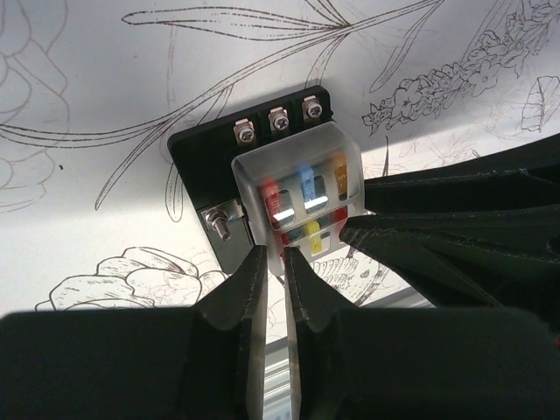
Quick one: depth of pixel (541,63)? 20 cm
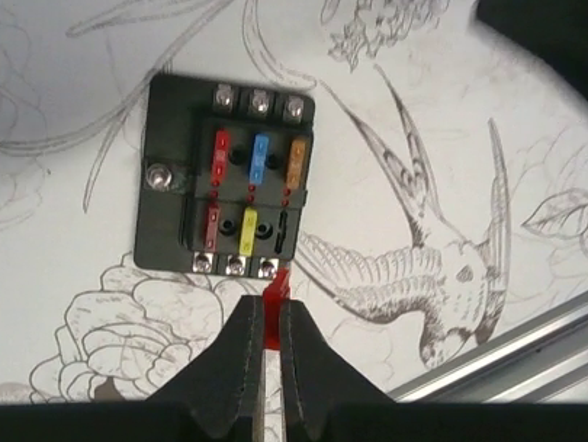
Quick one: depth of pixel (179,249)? 25 cm
